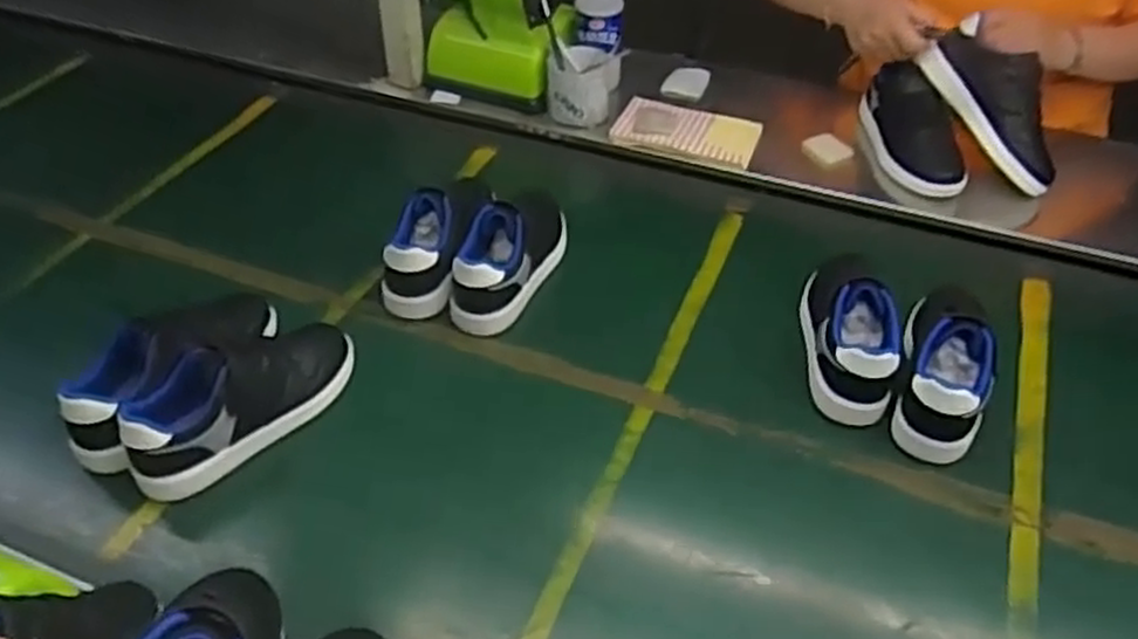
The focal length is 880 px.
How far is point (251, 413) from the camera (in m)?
0.769
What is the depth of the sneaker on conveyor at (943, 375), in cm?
87.3
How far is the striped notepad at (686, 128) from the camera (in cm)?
117.6
